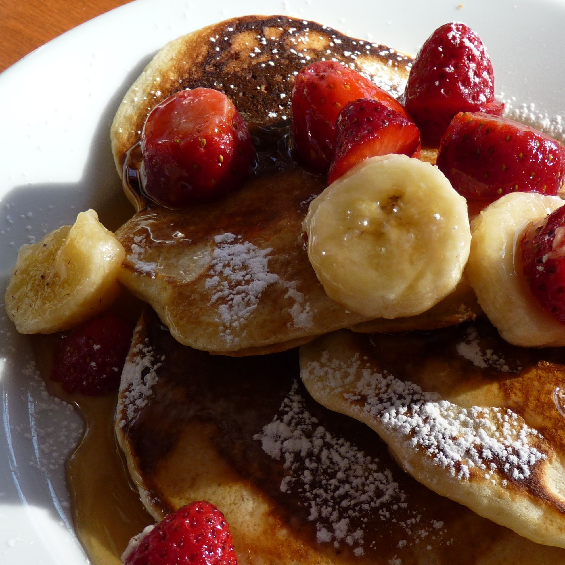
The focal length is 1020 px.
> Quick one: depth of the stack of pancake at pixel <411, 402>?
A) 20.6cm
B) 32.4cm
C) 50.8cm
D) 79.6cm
A
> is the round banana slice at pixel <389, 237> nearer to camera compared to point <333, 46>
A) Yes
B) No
A
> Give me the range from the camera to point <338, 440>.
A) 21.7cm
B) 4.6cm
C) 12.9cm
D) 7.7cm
A
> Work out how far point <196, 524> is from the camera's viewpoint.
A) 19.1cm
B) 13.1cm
A
